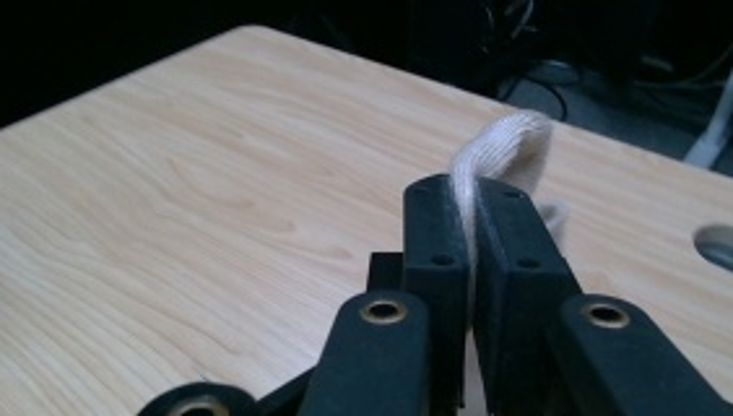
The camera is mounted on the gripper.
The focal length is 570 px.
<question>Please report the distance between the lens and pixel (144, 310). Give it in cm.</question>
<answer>34.6 cm</answer>
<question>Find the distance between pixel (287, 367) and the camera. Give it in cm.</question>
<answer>30.9 cm</answer>
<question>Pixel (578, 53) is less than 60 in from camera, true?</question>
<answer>Nope</answer>
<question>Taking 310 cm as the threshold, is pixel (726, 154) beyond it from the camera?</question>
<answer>Nope</answer>
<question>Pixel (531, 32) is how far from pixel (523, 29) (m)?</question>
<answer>0.030 m</answer>
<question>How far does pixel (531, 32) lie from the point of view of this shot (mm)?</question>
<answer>1851 mm</answer>
